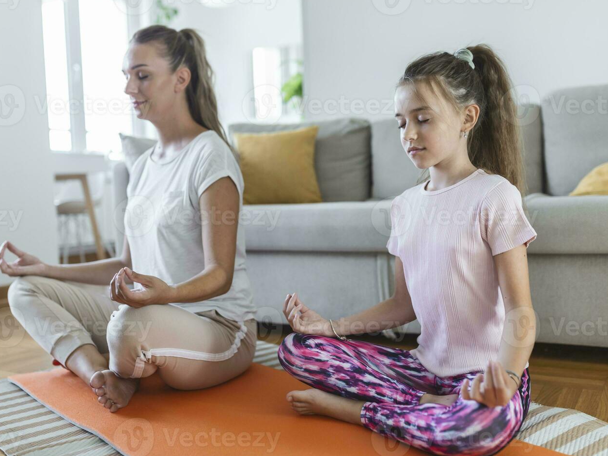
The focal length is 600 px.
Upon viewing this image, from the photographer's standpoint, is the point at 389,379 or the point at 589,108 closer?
the point at 389,379

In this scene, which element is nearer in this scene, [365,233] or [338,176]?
[365,233]

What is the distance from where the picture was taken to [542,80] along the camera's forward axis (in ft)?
9.71

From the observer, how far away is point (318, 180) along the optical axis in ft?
8.72

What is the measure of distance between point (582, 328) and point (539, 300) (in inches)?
5.3

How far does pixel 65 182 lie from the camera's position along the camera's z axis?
4.49 meters

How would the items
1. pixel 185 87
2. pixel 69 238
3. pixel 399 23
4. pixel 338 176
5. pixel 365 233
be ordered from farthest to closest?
pixel 69 238 > pixel 399 23 > pixel 338 176 > pixel 365 233 > pixel 185 87

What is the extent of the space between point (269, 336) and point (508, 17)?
6.63 ft

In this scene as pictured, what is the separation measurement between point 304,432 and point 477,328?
0.39 metres

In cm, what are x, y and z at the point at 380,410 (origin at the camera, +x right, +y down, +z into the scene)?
(14, 34, 113)

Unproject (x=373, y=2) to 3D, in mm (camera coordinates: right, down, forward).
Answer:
(394, -1275, 3423)

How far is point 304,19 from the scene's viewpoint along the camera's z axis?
144 inches

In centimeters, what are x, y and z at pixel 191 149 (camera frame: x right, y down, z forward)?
(-28, -19, 148)

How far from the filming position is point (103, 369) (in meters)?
1.42

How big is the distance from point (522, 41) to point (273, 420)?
8.10 ft

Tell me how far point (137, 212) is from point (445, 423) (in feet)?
3.06

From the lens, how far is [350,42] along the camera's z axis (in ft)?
11.5

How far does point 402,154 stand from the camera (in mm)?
2555

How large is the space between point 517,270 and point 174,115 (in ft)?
2.99

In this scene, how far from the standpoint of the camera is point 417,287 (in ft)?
4.02

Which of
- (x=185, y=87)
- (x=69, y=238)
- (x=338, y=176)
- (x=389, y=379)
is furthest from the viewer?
(x=69, y=238)

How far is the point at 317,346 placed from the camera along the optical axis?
48.7 inches
